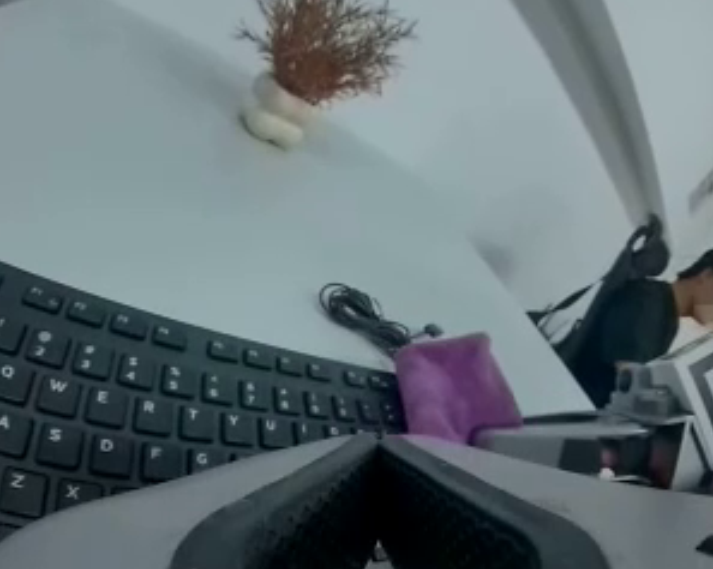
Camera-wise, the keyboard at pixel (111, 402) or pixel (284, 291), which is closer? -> The nearer one is the keyboard at pixel (111, 402).
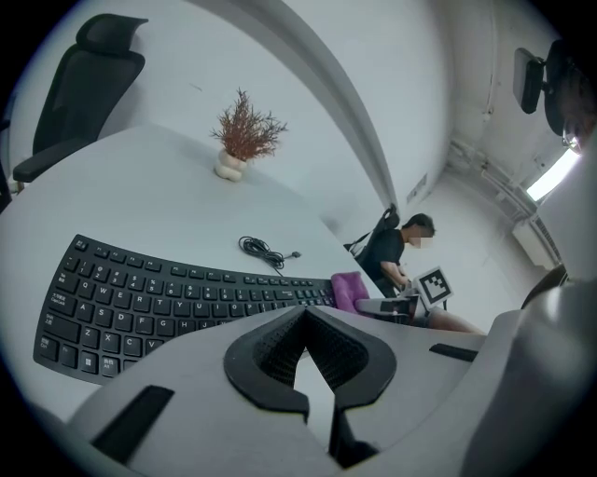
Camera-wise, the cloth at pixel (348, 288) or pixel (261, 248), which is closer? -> The nearer one is pixel (261, 248).
